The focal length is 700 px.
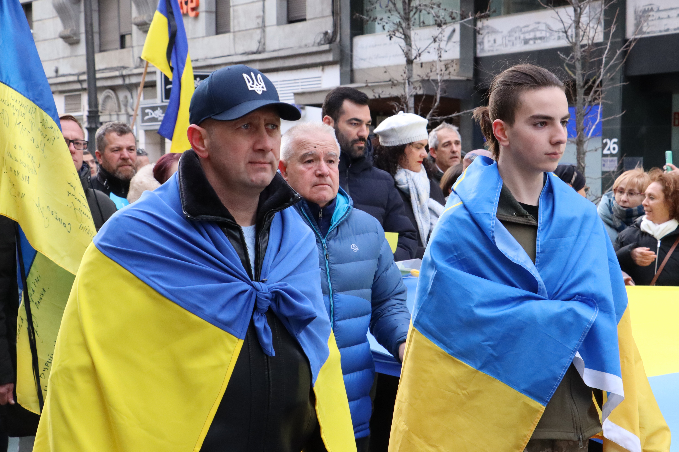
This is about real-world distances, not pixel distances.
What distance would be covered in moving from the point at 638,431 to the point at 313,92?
15.4 m

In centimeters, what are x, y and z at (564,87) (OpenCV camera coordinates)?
(82, -51, 256)

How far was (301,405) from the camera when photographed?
218 centimetres

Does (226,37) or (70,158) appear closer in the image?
(70,158)

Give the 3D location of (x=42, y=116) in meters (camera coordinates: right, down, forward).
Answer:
(-1.48, -0.55, 3.52)

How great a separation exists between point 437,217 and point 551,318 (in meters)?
3.47

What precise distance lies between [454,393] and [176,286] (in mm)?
1027

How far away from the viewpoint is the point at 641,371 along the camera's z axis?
8.18ft

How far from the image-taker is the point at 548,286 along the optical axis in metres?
2.39

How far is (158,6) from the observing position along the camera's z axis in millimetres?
7561

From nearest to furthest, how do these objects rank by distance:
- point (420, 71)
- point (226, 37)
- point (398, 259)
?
point (398, 259)
point (420, 71)
point (226, 37)

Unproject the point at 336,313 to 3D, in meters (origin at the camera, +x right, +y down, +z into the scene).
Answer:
(-0.01, 0.38, 3.01)

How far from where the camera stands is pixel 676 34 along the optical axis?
12.2 m

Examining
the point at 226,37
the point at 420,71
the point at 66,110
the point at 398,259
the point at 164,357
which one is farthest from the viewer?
the point at 66,110

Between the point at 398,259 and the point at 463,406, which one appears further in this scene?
the point at 398,259

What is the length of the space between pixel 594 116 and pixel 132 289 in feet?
40.7

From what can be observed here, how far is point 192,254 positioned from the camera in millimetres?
2095

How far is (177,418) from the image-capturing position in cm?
203

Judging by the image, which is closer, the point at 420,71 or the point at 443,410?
the point at 443,410

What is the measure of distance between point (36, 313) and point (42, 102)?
3.46 feet

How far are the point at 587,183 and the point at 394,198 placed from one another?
9.79 meters

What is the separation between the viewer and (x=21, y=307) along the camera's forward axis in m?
3.42

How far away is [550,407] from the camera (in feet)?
7.71
